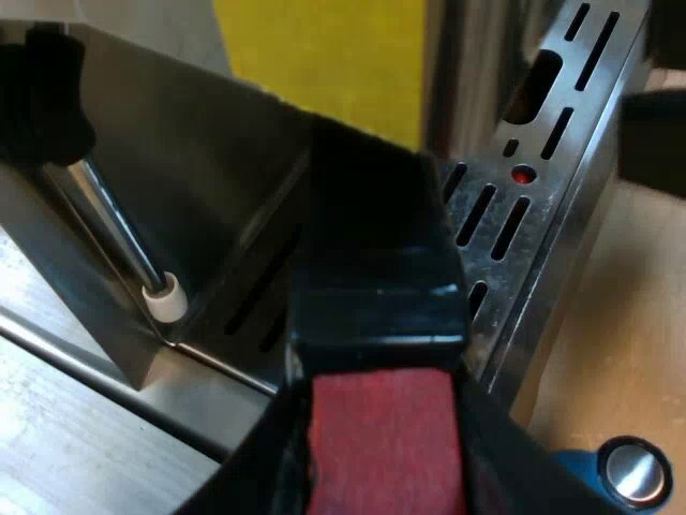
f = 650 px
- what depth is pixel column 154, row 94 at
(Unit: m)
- The depth is 0.192 metres.
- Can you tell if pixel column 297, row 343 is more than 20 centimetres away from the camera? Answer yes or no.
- No.
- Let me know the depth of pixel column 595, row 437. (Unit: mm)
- 283 millimetres from the camera.
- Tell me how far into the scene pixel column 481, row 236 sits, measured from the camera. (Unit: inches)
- It's roughly 10.9 inches from the lens.
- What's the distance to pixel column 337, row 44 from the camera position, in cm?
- The depth is 6.8 centimetres.
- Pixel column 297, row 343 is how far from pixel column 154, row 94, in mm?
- About 131 millimetres.
